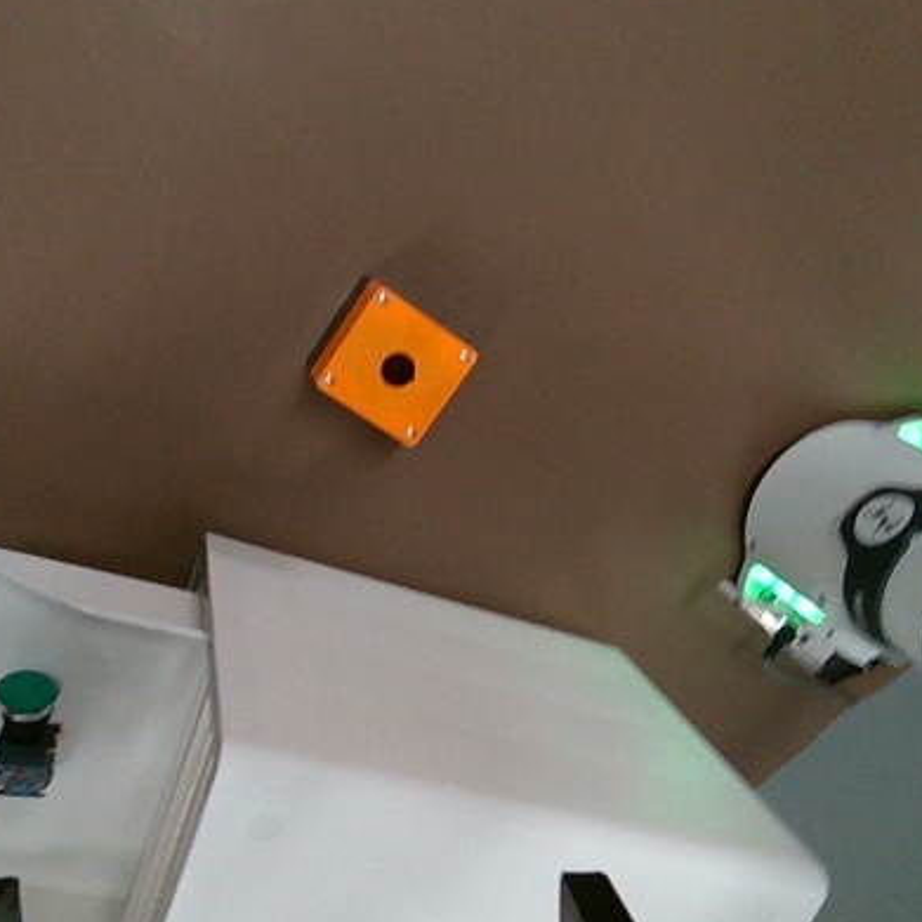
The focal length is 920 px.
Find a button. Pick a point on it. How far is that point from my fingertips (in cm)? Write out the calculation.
Where the fingertips would meet: pixel (291, 890), depth ≈ 16.4 cm
Button: pixel (24, 725), depth ≈ 58.1 cm
Ahead = object depth − fingertip depth = 58.1 − 16.4 = 41.7 cm
Right of the fingertips ≈ -19.8 cm
Down from the fingertips ≈ 4.7 cm
Straight-line distance = √(ahead² + right² + down²) = √(41.7² + (-19.8)² + 4.7²) = 46.4 cm
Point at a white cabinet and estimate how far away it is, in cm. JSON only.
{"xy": [465, 864], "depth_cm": 44.0}
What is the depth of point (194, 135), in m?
0.550
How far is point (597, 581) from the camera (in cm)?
73.0
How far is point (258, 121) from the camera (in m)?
0.552
